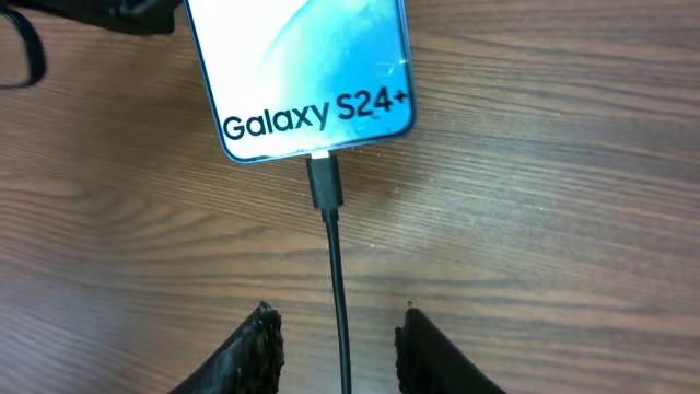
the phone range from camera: 12cm
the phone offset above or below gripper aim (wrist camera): up 6cm
